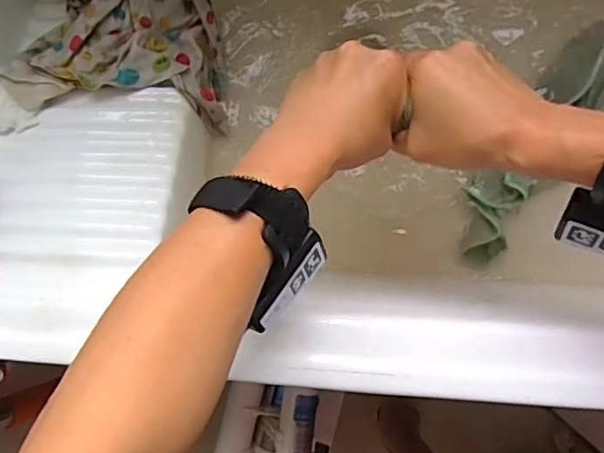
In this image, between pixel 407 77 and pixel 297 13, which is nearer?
pixel 407 77

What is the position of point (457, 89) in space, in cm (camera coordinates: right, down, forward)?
(9.3, -8.3, 34.9)

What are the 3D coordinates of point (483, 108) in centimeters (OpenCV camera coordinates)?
(10.7, -7.0, 34.4)

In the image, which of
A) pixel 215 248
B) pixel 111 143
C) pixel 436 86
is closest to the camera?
pixel 215 248

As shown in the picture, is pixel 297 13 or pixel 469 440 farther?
pixel 469 440

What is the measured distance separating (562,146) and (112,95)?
0.389 m

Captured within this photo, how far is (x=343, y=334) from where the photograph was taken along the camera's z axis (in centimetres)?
41.1

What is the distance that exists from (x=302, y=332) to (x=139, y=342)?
0.200m

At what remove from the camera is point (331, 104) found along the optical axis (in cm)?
33.3

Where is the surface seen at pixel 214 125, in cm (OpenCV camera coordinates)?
(-9.2, -10.7, 57.9)

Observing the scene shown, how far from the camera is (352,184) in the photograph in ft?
1.883

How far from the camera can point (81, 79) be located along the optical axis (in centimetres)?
49.8

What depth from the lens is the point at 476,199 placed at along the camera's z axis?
1.860 ft

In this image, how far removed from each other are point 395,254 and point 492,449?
75.9cm

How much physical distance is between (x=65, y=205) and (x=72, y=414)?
30.5cm

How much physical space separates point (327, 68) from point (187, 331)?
20.3 centimetres

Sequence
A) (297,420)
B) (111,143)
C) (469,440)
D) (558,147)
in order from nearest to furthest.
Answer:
(558,147) < (111,143) < (297,420) < (469,440)

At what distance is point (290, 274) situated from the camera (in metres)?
0.330

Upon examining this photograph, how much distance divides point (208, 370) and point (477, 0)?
474 mm

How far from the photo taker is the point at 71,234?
1.506 feet

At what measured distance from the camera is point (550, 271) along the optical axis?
56.4 centimetres

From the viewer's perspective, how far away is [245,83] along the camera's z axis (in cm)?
56.1

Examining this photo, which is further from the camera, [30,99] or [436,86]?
[30,99]
